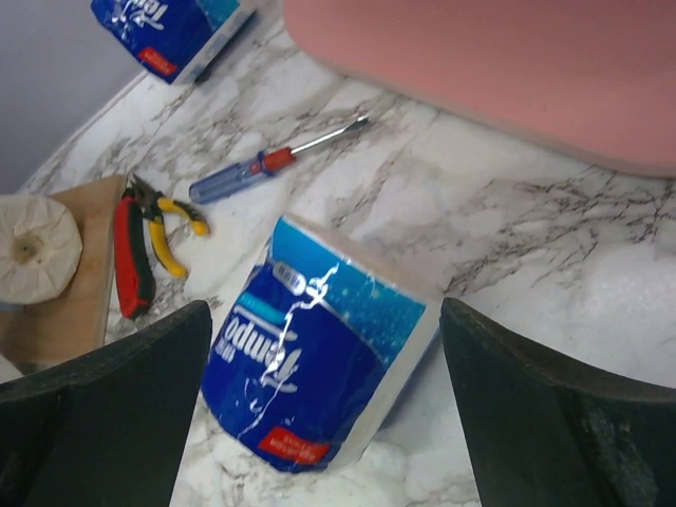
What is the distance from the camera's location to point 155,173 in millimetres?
464

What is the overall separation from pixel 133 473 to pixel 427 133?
26.9 centimetres

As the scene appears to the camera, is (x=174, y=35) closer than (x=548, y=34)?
No

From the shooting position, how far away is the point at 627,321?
21.5cm

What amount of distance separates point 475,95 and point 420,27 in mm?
74

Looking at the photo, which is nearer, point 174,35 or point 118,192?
point 174,35

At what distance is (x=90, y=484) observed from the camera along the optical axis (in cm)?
7.8

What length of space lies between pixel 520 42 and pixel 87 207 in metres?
0.493

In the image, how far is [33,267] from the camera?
0.448 metres

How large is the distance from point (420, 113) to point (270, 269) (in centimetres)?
17.2

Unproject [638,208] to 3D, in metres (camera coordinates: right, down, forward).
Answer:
(0.161, -0.026, 0.222)

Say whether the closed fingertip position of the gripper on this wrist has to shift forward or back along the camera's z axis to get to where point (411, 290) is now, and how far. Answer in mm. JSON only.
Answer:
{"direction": "forward", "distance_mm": 44}

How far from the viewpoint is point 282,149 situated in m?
0.344

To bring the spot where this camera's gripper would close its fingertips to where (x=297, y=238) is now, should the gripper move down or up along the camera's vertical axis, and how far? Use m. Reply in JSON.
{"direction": "up", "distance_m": 0.028}

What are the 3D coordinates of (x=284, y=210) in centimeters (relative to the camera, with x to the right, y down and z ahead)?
(-4.8, -3.8, 35.3)

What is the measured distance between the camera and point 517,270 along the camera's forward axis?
0.815ft

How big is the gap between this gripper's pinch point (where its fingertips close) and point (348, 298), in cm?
4.3

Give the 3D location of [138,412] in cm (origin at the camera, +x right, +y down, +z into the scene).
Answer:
(-4.7, 3.7, 9.6)

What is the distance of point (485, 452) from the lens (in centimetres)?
10.5

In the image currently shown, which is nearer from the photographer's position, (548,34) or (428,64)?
(548,34)

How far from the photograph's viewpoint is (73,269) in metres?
0.477

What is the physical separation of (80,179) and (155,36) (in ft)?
0.897

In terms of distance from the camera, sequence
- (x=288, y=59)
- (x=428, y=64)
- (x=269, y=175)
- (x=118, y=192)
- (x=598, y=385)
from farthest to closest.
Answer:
(x=118, y=192)
(x=288, y=59)
(x=269, y=175)
(x=428, y=64)
(x=598, y=385)

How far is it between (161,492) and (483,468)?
0.277 feet

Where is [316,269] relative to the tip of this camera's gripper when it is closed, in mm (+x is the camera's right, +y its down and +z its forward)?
(-6, -13, 48)

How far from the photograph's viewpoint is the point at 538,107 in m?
0.233

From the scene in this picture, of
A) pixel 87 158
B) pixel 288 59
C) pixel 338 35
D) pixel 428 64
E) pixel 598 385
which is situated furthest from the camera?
pixel 87 158
